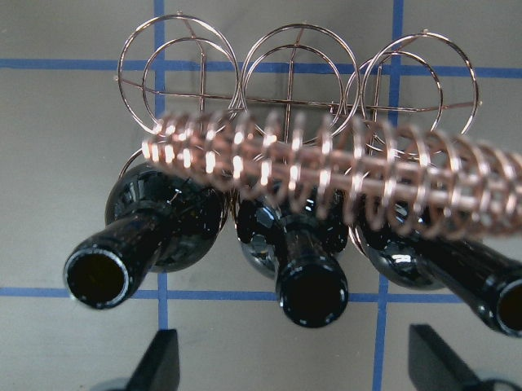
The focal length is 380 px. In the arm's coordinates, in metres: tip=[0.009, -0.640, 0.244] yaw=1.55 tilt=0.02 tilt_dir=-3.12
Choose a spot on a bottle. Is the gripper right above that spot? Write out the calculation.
Bottle: at (165, 219)
Where the gripper would land: (275, 235)
Error right in the picture ≈ -0.059 m
Error up in the picture ≈ 0.046 m
Picture right, in the arm's axes = (cos(yaw), sin(yaw)) = (cos(1.55), sin(1.55)) = (0.021, 1.000)
Picture up, in the arm's axes = (-sin(yaw), cos(yaw)) = (-1.000, 0.021)
Move = error right × picture right + error up × picture up = -0.059 × (0.021, 1.000) + 0.046 × (-1.000, 0.021) = (-0.047, -0.058) m
Target = tip + move = (0.009, -0.640) + (-0.047, -0.058) = (-0.038, -0.698) m
Length of the move = √((-0.047)² + (-0.058)²) = 0.075 m
Lined up (within 0.02 m)? 0.075 ≥ 0.02, so no
